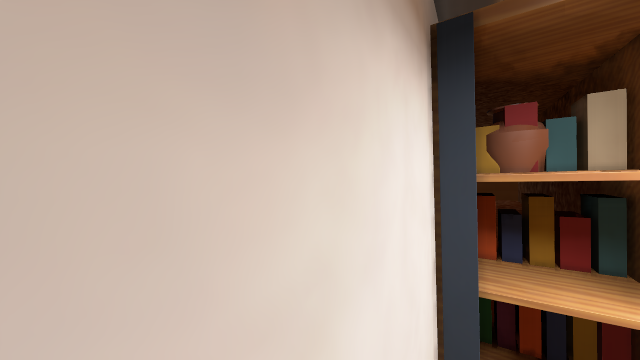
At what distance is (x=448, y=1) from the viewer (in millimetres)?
1188

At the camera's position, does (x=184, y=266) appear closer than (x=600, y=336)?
Yes

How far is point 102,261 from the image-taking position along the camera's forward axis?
108mm

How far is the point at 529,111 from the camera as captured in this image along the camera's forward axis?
1.26 m

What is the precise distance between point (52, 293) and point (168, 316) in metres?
0.05

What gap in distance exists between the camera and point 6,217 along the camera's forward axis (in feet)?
0.28

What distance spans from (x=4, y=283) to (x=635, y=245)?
1.90 meters

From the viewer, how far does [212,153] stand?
0.510 feet

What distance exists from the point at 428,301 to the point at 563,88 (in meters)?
1.99

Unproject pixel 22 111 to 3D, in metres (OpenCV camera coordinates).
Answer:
(-0.112, -0.026, 0.090)

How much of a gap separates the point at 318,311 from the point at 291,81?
0.24 m

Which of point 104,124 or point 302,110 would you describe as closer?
point 104,124

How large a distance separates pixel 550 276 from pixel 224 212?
5.204ft

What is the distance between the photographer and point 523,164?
49.91 inches

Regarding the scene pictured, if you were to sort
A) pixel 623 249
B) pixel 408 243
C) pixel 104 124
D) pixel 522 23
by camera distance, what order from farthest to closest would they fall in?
pixel 623 249
pixel 522 23
pixel 408 243
pixel 104 124

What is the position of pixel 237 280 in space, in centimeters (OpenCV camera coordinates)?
(-5.9, 7.2, 17.0)

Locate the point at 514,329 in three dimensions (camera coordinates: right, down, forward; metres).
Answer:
(1.087, 0.835, 1.326)

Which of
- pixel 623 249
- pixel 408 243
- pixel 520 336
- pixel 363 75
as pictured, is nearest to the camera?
pixel 363 75

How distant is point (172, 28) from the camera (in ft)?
0.45

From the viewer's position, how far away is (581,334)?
1.18 metres

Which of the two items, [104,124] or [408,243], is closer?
[104,124]

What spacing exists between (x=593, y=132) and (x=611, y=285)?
69.6 centimetres

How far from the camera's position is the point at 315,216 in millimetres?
256
